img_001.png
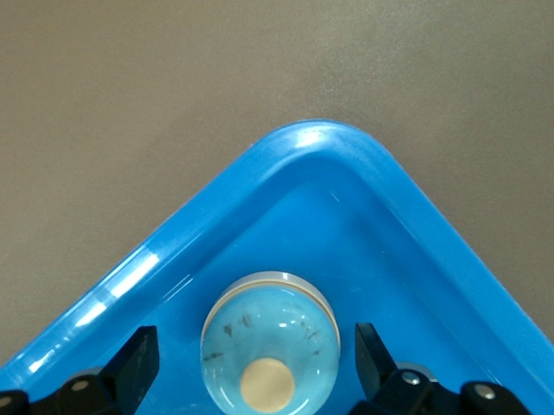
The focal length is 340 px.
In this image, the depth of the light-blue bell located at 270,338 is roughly 129 millimetres.
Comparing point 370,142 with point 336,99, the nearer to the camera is point 370,142.
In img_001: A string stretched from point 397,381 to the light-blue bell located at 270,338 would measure 48 millimetres.
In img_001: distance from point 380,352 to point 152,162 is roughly 132 millimetres
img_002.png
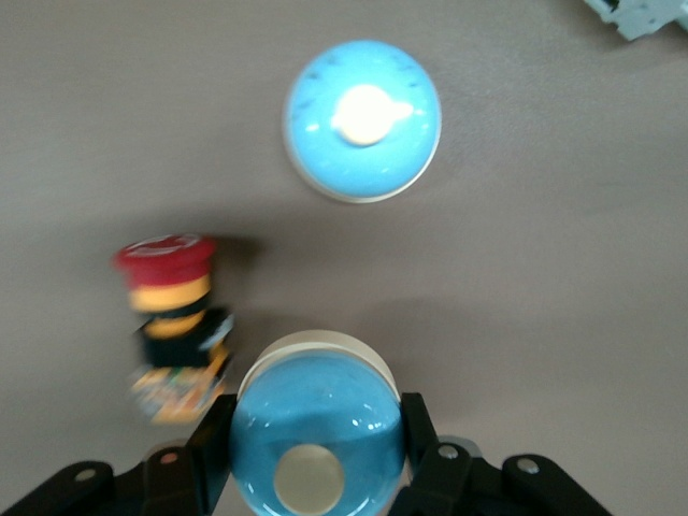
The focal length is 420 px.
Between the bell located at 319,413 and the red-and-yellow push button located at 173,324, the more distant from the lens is the red-and-yellow push button.
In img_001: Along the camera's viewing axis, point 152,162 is 165 millimetres out.
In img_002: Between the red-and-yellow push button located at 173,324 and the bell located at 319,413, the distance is 85 millimetres.
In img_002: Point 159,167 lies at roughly 186 millimetres from the camera.
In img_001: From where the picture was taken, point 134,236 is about 167 millimetres away.
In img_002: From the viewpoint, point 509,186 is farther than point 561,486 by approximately 88 millimetres.
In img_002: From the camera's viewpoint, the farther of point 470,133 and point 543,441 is point 543,441.
